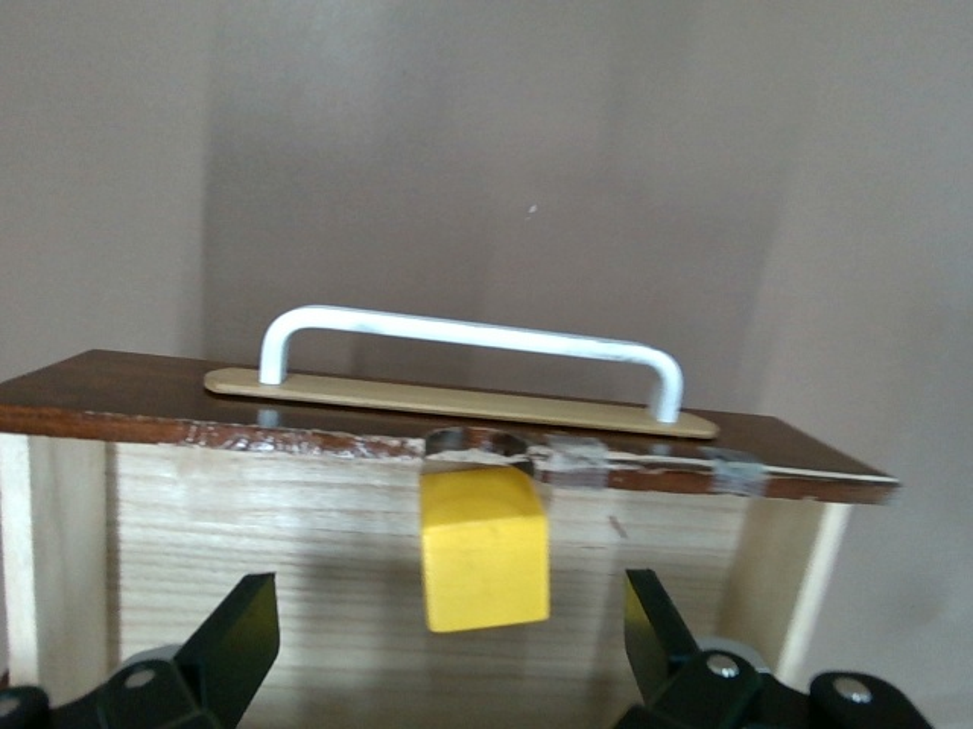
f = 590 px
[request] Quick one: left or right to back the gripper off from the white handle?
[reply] Right.
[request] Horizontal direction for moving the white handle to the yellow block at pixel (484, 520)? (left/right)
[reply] Right.
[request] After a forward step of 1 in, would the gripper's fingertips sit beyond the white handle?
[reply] No.
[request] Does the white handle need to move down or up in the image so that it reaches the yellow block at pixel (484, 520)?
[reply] Down.
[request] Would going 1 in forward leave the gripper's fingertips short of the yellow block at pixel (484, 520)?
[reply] Yes.
